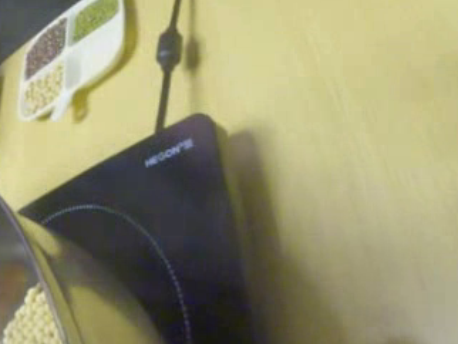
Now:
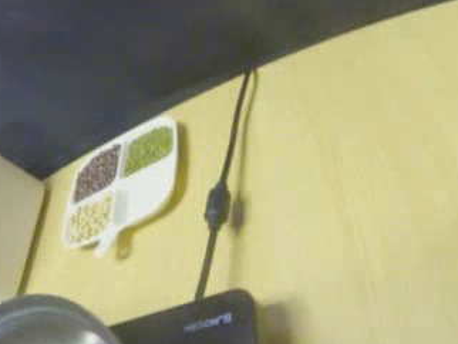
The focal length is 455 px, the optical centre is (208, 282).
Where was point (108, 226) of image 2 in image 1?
[62, 91]
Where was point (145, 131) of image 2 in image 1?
[90, 2]
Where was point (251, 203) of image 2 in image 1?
[204, 44]
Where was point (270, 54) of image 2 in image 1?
out of view
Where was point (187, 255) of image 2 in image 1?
[143, 100]
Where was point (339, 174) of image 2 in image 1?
[293, 11]
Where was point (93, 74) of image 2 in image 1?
out of view
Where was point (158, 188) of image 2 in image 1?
[108, 47]
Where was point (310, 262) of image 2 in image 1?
[273, 93]
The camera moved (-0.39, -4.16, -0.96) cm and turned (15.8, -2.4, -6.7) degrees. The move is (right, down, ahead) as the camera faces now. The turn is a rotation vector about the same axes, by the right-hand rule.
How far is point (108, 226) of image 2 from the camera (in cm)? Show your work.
Same point in image 1: (62, 91)
Lens distortion: too large to triangulate
Depth by eye ≈ 46.4 cm
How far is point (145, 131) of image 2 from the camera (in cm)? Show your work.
Same point in image 1: (90, 2)
Lens distortion: too large to triangulate
Depth by eye ≈ 52.6 cm
